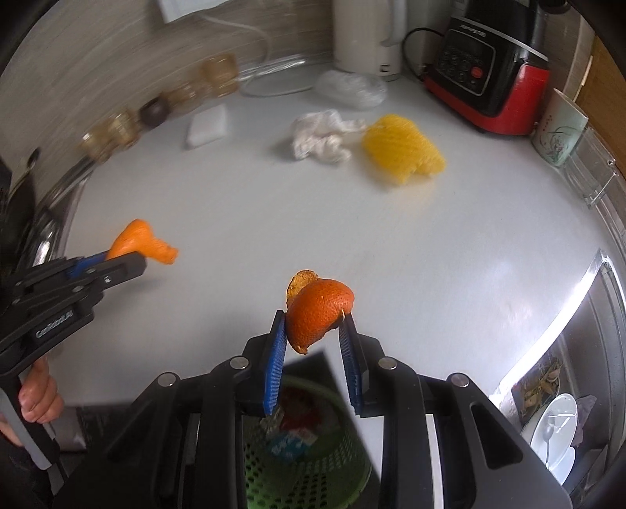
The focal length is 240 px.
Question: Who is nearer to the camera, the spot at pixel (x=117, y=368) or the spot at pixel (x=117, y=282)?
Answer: The spot at pixel (x=117, y=282).

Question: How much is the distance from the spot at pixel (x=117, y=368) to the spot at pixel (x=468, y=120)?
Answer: 0.627 m.

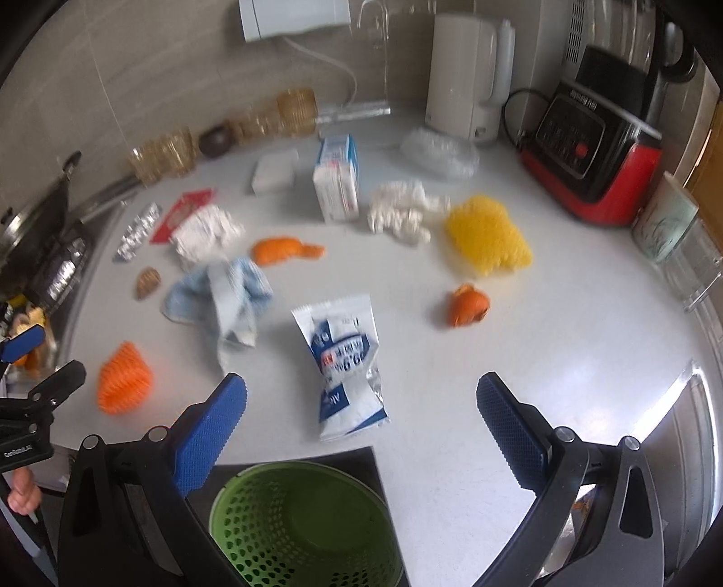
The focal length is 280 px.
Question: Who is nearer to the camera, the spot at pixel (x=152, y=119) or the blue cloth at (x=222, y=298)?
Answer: The blue cloth at (x=222, y=298).

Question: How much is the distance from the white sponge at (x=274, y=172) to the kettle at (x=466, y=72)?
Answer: 0.348 m.

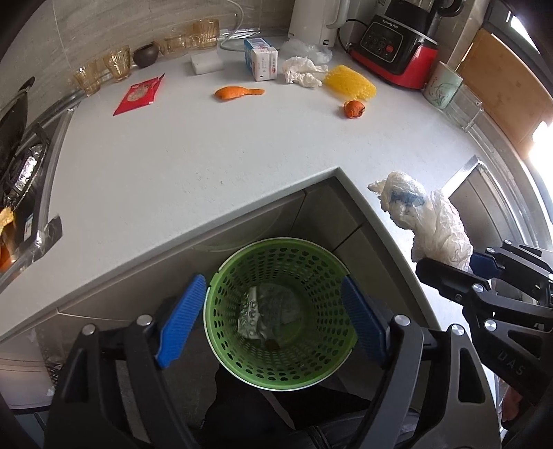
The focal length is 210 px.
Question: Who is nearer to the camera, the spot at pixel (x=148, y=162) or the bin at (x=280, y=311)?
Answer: The spot at pixel (x=148, y=162).

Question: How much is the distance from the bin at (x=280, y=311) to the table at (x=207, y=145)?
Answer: 0.466 m.

